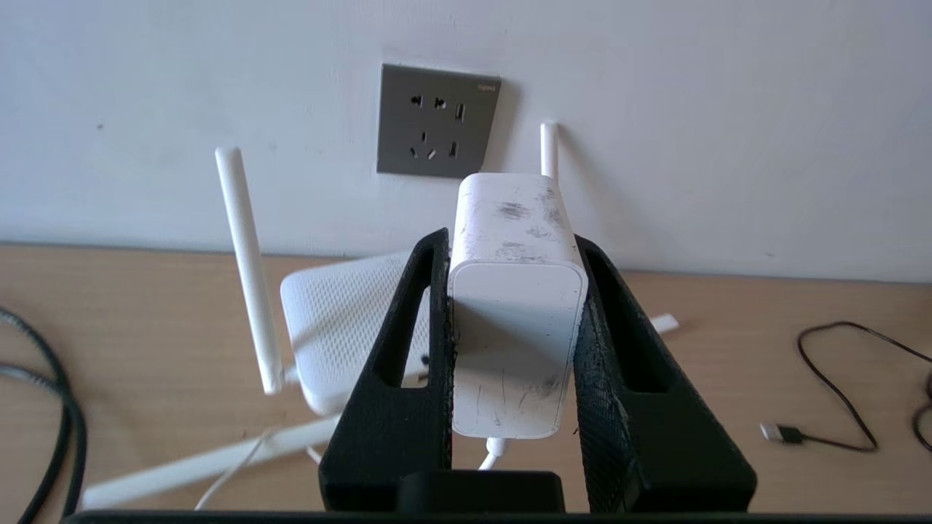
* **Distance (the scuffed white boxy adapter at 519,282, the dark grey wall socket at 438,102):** 28.6 cm
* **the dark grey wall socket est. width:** 8.5 cm
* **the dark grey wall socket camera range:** 35.4 cm
